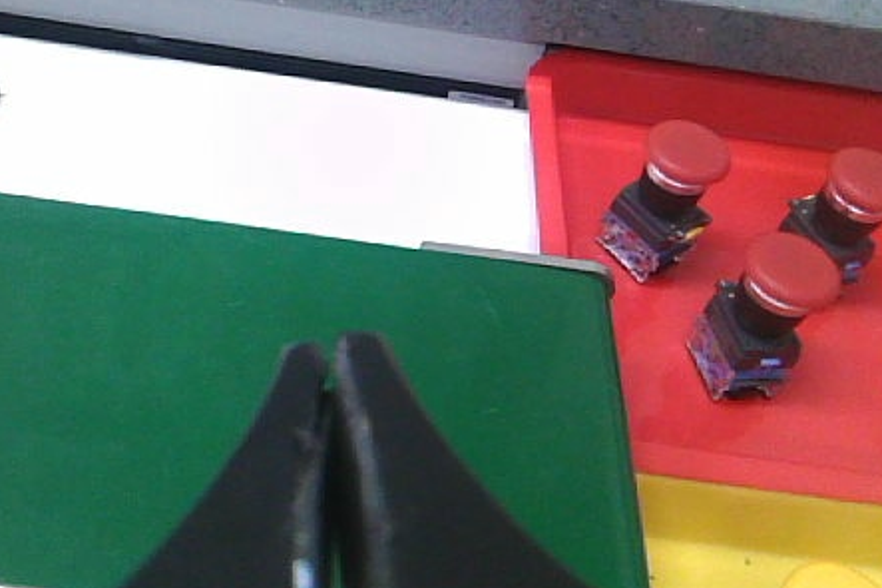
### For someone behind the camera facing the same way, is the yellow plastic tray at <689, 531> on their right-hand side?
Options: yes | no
yes

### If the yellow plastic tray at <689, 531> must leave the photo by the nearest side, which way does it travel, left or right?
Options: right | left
right

